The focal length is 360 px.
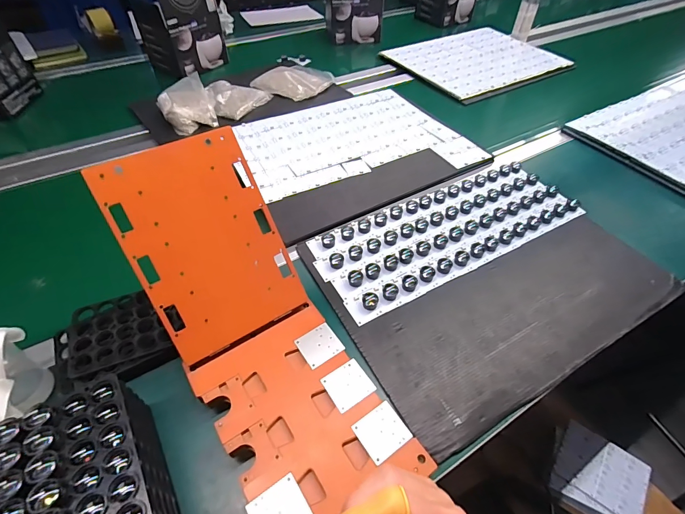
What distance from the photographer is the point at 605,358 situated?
3.235 ft

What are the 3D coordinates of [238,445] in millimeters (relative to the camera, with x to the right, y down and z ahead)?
(-106, 192, 361)

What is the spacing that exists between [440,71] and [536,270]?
71.8 cm

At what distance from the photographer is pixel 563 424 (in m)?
0.86

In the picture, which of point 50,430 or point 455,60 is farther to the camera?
point 455,60

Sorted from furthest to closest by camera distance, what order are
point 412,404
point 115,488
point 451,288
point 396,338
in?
1. point 451,288
2. point 396,338
3. point 412,404
4. point 115,488

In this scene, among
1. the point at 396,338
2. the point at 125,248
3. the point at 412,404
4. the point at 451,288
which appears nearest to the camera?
the point at 125,248

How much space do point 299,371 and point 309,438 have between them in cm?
7.3

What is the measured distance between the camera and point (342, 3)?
1.10 metres

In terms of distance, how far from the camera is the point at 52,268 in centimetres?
78.0

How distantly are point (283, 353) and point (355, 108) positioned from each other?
0.65 metres

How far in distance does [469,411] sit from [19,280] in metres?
0.91

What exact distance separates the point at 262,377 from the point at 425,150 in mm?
562

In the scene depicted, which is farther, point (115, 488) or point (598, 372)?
point (598, 372)

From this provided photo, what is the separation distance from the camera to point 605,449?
823mm

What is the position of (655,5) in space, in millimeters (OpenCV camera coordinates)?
(1449, -1163, 1645)

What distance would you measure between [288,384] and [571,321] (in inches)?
15.63

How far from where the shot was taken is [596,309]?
513 mm

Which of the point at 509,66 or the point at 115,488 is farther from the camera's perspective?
the point at 509,66

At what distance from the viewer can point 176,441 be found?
0.39 m

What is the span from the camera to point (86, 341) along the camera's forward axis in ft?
1.43

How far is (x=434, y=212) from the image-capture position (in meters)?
0.62

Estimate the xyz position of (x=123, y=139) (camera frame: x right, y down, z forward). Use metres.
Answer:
(-0.483, -0.258, 0.784)
